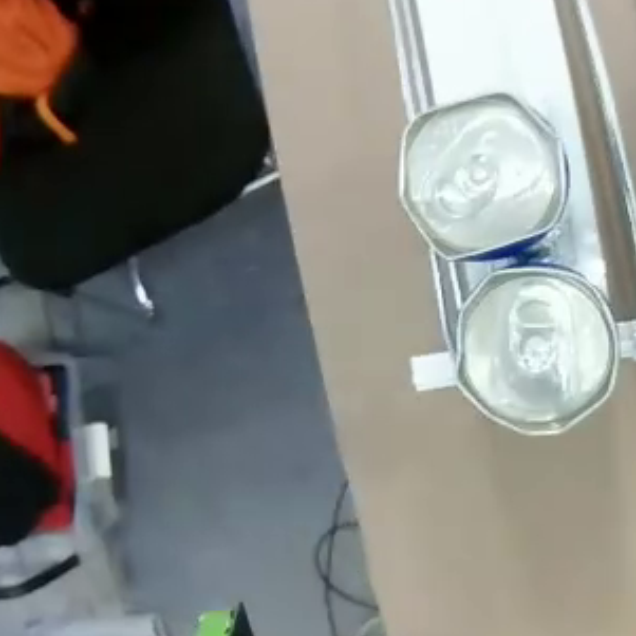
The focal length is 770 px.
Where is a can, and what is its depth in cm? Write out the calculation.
Position in the image: (482, 157)
Edges: (402, 176), (567, 176)
Span in pixels = 567 − 402 = 165 px
Real span ≈ 5.0 cm
Distance = focal length × real span / span in pixels = 770 × 5.0 / 165 = 23.3 cm
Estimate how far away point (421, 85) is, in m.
0.362
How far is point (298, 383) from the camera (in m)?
1.375
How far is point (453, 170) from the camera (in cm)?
22.8
